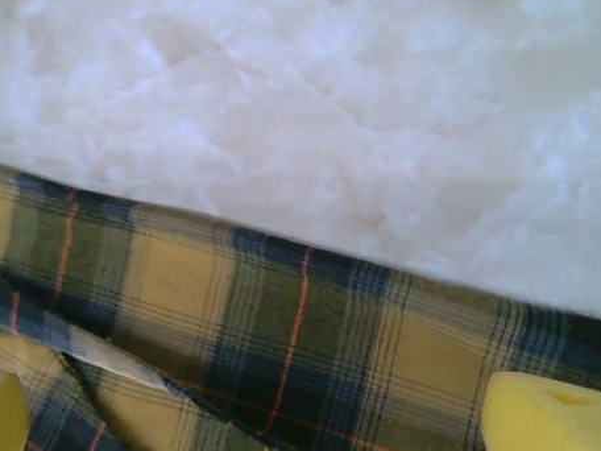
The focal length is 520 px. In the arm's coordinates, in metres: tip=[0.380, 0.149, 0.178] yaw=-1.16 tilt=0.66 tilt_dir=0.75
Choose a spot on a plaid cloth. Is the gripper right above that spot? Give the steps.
Plaid cloth: pixel (208, 365)
Spot straight below the gripper: (338, 330)
Offset right in the picture ≈ -0.066 m
Offset up in the picture ≈ -0.018 m
Picture right, in the arm's axes = (cos(yaw), sin(yaw)) = (cos(-1.16), sin(-1.16)) = (0.399, -0.917)
Picture up, in the arm's axes = (-sin(yaw), cos(yaw)) = (0.917, 0.399)
Move = offset right × picture right + offset up × picture up = -0.066 × (0.399, -0.917) + (-0.018) × (0.917, 0.399) = (-0.043, 0.053) m
Target = tip + move = (0.380, 0.149) + (-0.043, 0.053) = (0.337, 0.202) m
Distance to move = √((-0.043)² + 0.053²) = 0.068 m
Lined up (within 0.02 m)? 0.068 ≥ 0.02, so no
